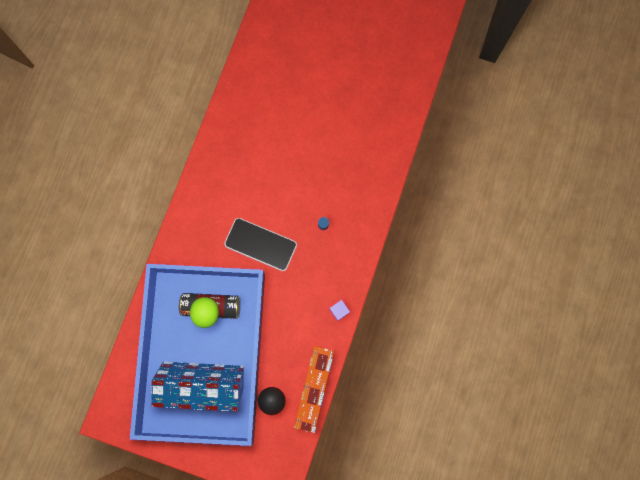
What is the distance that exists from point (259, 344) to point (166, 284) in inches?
10.29

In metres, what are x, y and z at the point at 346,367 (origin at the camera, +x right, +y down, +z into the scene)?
(0.085, 0.408, 2.356)

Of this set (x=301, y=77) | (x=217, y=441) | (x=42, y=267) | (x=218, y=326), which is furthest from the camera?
(x=42, y=267)

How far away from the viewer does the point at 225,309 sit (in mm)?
1644

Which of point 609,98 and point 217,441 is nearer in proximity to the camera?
point 217,441

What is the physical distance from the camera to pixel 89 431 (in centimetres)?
164.7

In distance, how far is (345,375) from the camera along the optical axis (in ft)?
7.71

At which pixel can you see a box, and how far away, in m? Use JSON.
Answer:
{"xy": [198, 386], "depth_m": 1.549}

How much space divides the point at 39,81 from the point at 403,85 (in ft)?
4.53

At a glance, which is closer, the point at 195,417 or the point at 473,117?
the point at 195,417

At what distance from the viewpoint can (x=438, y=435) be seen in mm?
2320

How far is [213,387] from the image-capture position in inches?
60.99

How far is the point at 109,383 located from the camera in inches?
65.60

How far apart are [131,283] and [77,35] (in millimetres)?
896

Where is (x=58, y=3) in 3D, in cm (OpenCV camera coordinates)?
(-91.6, -82.9, 257.7)

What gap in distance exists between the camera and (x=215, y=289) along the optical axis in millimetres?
1704

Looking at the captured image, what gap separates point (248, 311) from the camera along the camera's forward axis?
1696 mm

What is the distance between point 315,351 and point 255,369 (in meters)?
0.14

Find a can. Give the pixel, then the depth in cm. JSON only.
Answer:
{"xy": [223, 303], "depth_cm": 164.6}
